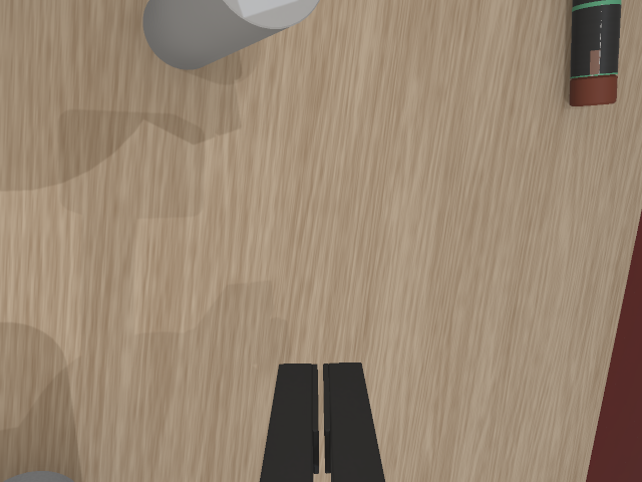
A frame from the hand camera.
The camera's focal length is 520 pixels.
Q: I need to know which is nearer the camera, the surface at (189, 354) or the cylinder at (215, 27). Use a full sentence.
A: Of the surface at (189, 354) and the cylinder at (215, 27), the shallower in depth is the cylinder at (215, 27).
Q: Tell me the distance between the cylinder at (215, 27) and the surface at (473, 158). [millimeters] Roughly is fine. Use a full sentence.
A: A string stretched from the cylinder at (215, 27) to the surface at (473, 158) would measure 142 mm.
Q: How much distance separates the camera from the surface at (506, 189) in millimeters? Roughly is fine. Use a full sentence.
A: Relative to the camera, the surface at (506, 189) sits at a depth of 232 mm.
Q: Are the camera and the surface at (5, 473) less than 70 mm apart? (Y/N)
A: N
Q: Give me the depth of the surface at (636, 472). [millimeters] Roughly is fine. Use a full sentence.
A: The surface at (636, 472) lies at roughly 1847 mm from the camera.
